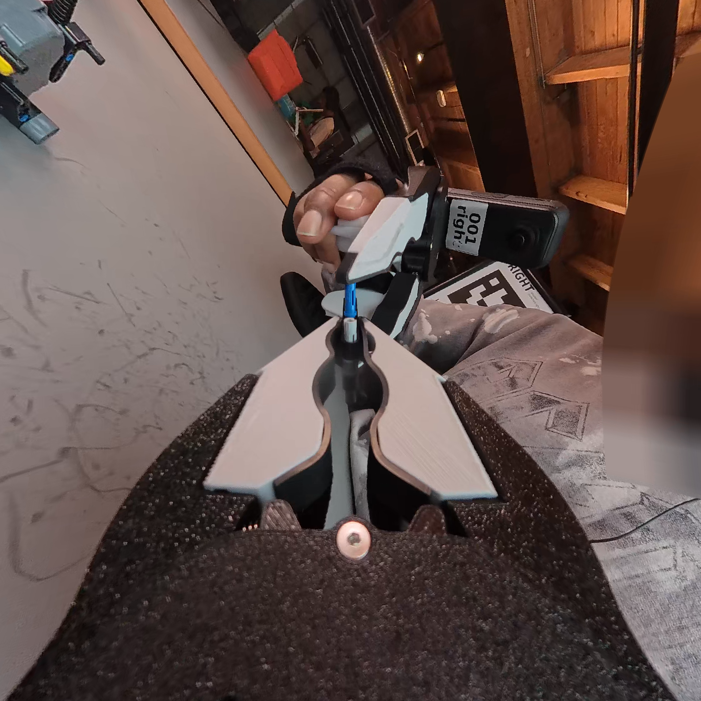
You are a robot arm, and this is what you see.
I'd like the distance from the camera to the small lego assembly @ (349, 330).
127 millimetres

Please compute the straight-line distance between pixel (589, 226) and the small lego assembly @ (349, 330).
5170 millimetres

What distance separates pixel (589, 226) from the camera?
3886 millimetres

